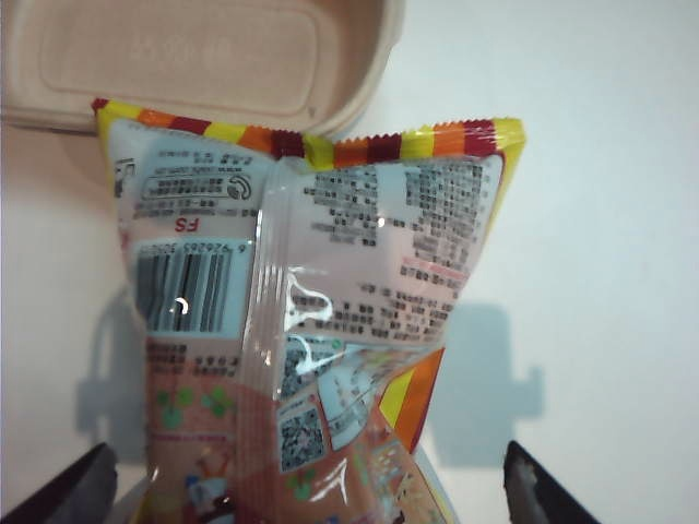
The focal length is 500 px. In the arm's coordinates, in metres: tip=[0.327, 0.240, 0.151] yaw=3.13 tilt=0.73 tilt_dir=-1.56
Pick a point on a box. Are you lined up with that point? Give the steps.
Box: pixel (196, 60)
Spot straight below the gripper: (320, 434)
Offset right in the picture ≈ -0.069 m
Offset up in the picture ≈ 0.147 m
Picture right, in the arm's axes = (cos(yaw), sin(yaw)) = (cos(3.13), sin(3.13)) = (-1.000, 0.012)
Picture up, in the arm's axes = (-sin(yaw), cos(yaw)) = (-0.012, -1.000)
Move = offset right × picture right + offset up × picture up = -0.069 × (-1.000, 0.012) + 0.147 × (-0.012, -1.000) = (0.067, -0.148) m
Goal = tip + move = (0.327, 0.240) + (0.067, -0.148) = (0.394, 0.092) m
Length of the move = √(0.067² + (-0.148)²) = 0.162 m
Lined up (within 0.02 m)? 0.162 ≥ 0.02, so no
